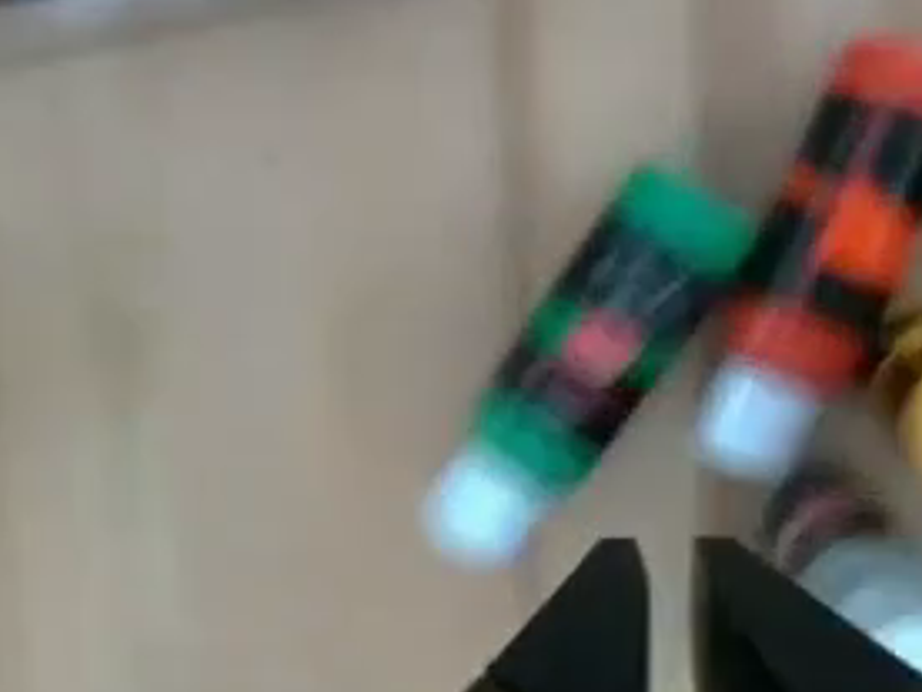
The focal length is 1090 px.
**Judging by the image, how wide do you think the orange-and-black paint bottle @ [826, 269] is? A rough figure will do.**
About 3 centimetres.

